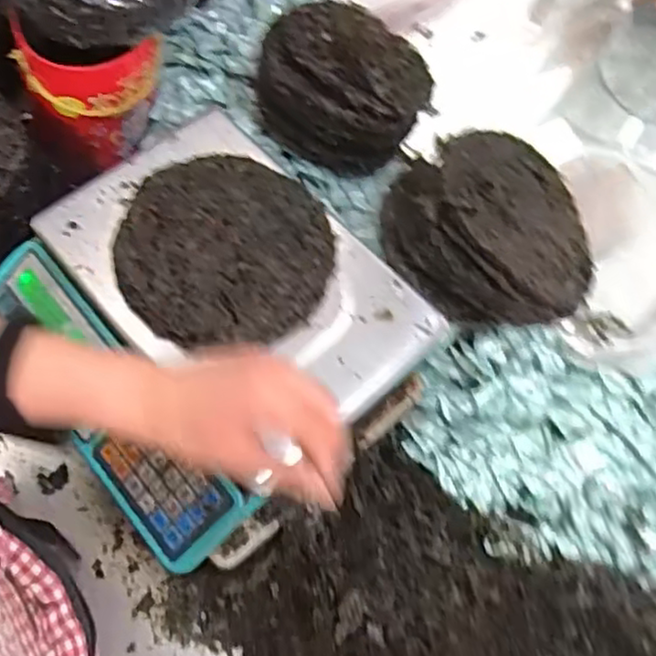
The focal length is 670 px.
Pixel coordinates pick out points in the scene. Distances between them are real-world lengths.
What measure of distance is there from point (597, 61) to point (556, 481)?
1.981 ft

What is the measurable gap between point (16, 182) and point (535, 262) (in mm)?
527

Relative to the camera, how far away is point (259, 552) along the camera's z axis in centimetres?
65.9

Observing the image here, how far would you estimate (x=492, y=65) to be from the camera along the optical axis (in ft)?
3.189

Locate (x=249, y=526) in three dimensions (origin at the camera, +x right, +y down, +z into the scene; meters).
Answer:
(-0.075, 0.176, 0.626)

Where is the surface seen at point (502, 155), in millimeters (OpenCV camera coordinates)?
(174, -183, 725)

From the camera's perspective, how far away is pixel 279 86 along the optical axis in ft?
2.323

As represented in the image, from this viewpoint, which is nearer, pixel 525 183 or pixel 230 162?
pixel 230 162

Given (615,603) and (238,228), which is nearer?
(238,228)

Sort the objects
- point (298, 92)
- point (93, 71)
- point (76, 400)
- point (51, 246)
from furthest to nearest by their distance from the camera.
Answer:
1. point (298, 92)
2. point (93, 71)
3. point (51, 246)
4. point (76, 400)

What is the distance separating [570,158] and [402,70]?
1.011ft

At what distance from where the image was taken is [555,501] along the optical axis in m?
0.734

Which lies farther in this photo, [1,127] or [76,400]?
[1,127]

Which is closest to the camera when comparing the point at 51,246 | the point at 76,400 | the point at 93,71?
the point at 76,400

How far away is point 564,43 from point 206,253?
2.426 feet

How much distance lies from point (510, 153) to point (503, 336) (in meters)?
0.194

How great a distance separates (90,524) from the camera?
0.654 meters

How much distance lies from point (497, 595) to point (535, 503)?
3.74 inches

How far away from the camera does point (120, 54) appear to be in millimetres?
648

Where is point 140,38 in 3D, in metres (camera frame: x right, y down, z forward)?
(-0.193, -0.299, 0.641)

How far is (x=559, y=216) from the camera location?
75.1cm

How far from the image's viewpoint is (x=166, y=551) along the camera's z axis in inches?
22.56

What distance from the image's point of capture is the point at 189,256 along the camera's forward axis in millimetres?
583
